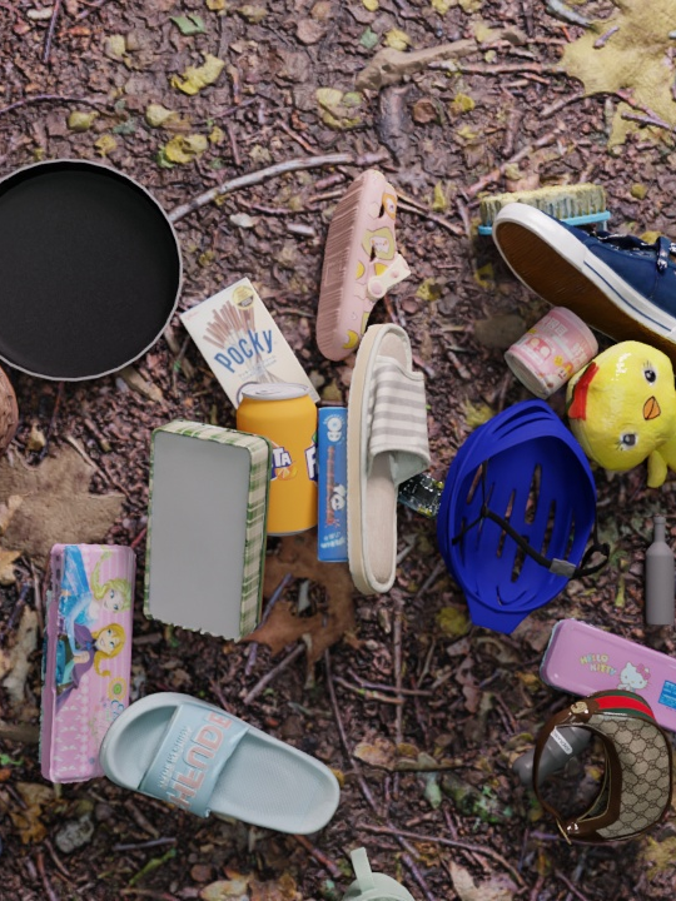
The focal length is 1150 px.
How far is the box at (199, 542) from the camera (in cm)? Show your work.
Edge pixels: (211, 424), (201, 633)
True span parallel to the image plane ≈ 20.3 cm
Apparent span = √((211 - 201)² + (633 - 424)²) = 209 px
Depth = focal length · true span / apparent span = 1150 · 20.3 / 209 = 111.7 cm
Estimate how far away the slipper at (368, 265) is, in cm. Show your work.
Edge pixels: (370, 168), (346, 357)
True span parallel to the image plane ≈ 19.6 cm
Apparent span = √((370 - 346)² + (357 - 168)²) = 191 px
Depth = focal length · true span / apparent span = 1150 · 19.6 / 191 = 118.0 cm
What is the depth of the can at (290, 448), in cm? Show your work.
Edge pixels: (277, 382), (277, 536)
True span parallel to the image plane ≈ 15.3 cm
Apparent span = 536 - 382 = 154 px
Depth = focal length · true span / apparent span = 1150 · 15.3 / 154 = 114.3 cm
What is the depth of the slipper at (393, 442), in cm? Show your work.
Edge pixels: (386, 324), (386, 592)
True span parallel to the image plane ≈ 26.6 cm
Apparent span = 592 - 324 = 268 px
Depth = focal length · true span / apparent span = 1150 · 26.6 / 268 = 114.1 cm
